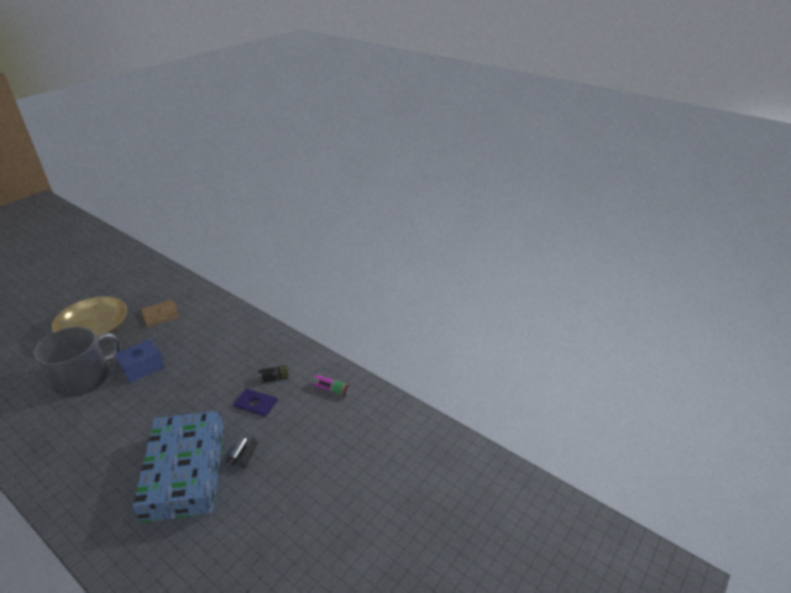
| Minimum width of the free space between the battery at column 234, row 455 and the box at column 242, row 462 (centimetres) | 0.7 cm |
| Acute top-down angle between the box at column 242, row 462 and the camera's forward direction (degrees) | 12° |
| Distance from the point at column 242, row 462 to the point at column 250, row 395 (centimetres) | 15.1 cm |
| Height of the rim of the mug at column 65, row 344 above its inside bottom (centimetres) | 8.0 cm |
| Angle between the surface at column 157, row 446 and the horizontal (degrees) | 0° |
